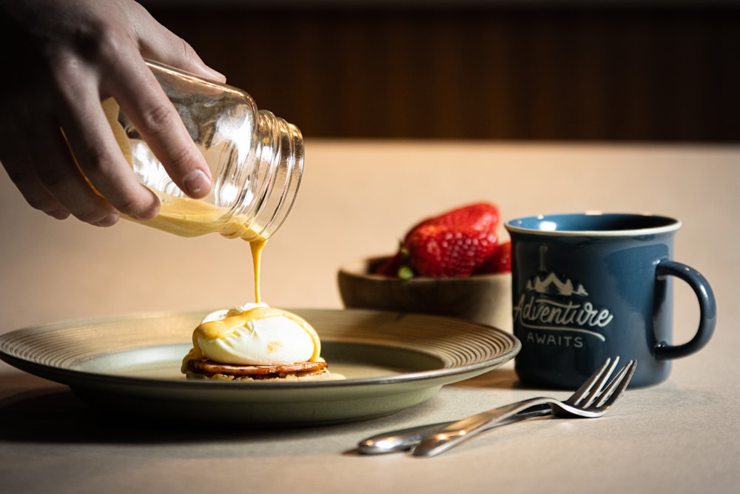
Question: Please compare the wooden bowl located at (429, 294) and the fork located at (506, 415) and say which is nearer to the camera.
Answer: fork

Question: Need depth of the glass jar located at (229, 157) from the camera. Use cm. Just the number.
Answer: 76.3

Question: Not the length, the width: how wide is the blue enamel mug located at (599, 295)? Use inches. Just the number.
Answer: 4.2

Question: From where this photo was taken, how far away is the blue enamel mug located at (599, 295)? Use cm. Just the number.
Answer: 77.0

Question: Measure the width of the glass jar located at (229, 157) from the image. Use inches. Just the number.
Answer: 3.1

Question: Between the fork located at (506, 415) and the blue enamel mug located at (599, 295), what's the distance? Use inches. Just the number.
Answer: 4.6

